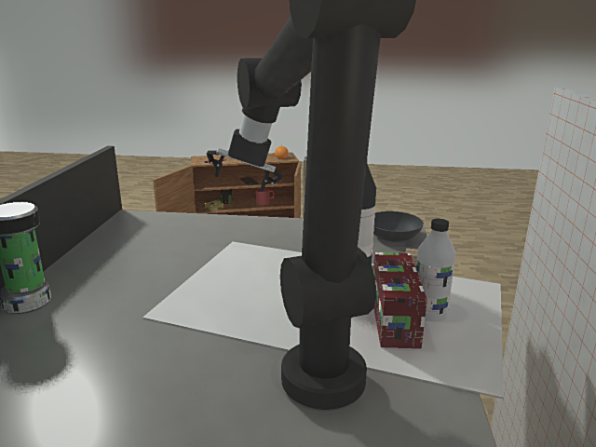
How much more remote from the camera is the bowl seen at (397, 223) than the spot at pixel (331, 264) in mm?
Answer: 687 millimeters
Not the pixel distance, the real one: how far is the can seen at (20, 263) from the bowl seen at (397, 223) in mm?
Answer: 870 millimeters
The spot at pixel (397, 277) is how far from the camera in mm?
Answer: 874 millimeters
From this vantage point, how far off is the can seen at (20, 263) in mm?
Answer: 917 millimeters
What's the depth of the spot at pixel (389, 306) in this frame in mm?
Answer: 818 millimeters
